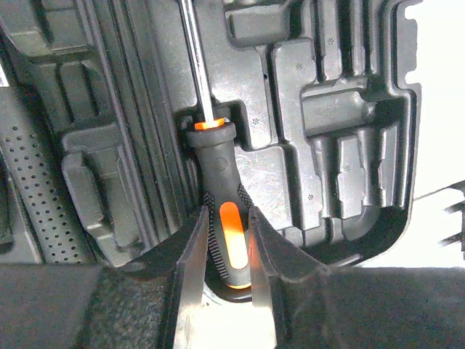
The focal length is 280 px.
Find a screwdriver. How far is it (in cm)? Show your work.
Location: (227, 199)
Opposite edges: (193, 148), (233, 140)
Size in the image = √((233 − 193)² + (148 − 140)²) = 41 px
Physical size ≈ 2.0 cm
Distance from the camera = focal length × physical size / size in the image = 280 × 2.0 / 41 = 13.7 cm
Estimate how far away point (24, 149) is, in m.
0.116
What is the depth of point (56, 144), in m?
0.129
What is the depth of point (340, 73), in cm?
15.2
